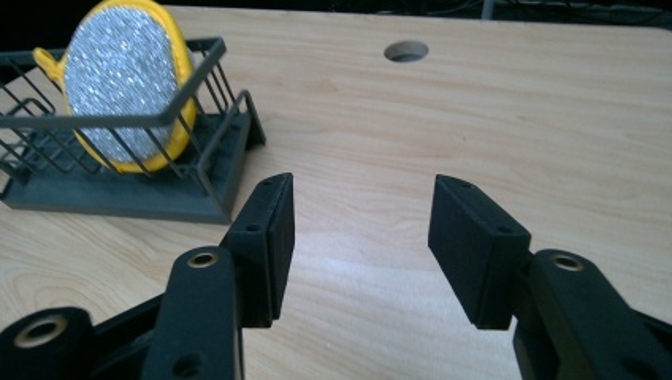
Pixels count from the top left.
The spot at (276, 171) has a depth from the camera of 29.3 cm.
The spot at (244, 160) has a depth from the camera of 30.9 cm.
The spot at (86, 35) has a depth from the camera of 23.7 cm.
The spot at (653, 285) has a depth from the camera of 18.9 cm.
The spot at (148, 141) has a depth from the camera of 22.6 cm.
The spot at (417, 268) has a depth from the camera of 21.7 cm.
